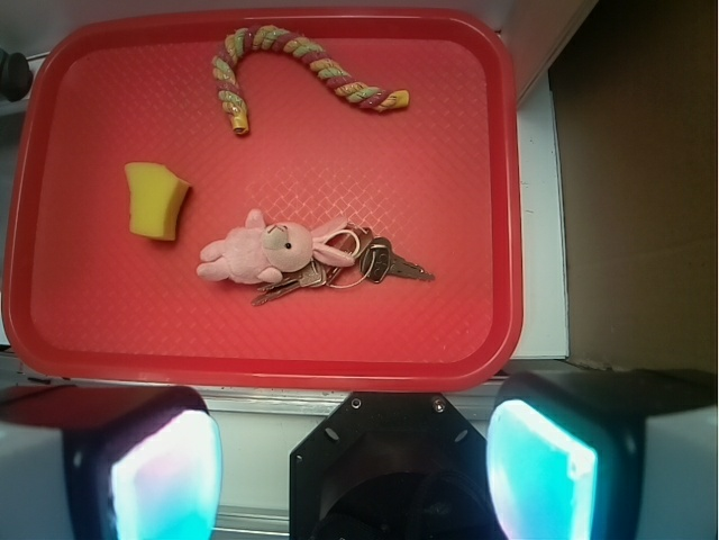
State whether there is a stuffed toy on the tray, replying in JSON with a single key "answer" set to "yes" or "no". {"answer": "yes"}
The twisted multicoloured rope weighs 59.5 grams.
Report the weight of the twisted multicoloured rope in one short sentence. The rope weighs 59.5 grams.
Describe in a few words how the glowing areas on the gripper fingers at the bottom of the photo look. Very bright and overexposed
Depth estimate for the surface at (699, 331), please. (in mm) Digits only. 177
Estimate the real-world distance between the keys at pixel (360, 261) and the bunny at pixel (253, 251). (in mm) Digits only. 80
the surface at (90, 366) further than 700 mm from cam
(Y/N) N
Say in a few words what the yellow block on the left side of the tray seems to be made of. Soft sponge foam
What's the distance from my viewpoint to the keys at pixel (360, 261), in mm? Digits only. 286
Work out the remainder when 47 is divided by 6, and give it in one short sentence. The remainder is 5.
